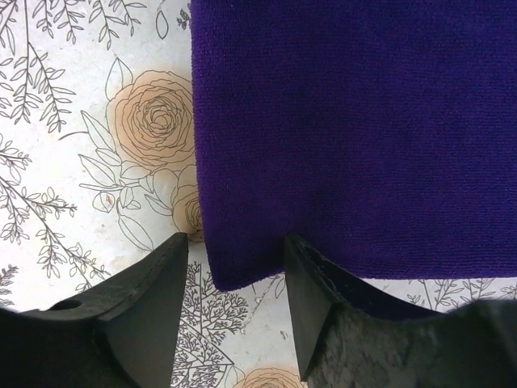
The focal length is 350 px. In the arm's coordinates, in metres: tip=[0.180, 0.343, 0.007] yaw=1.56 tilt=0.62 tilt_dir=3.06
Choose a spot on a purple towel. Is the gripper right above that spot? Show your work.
Purple towel: pixel (386, 107)
Where the gripper would land: (234, 239)
Offset right in the picture: about 0.057 m
Offset up in the picture: about 0.055 m
Picture right, in the arm's axes = (cos(yaw), sin(yaw)) = (cos(1.56), sin(1.56)) = (0.011, 1.000)
Picture up, in the arm's axes = (-sin(yaw), cos(yaw)) = (-1.000, 0.011)
Move = offset right * picture right + offset up * picture up = 0.057 * (0.011, 1.000) + 0.055 * (-1.000, 0.011) = (-0.054, 0.058) m
New position = tip + move = (0.180, 0.343) + (-0.054, 0.058) = (0.126, 0.401) m
Distance to move = sqrt((-0.054)^2 + 0.058^2) = 0.079 m
Lined up (within 0.02 m)? 0.079 >= 0.02, so no
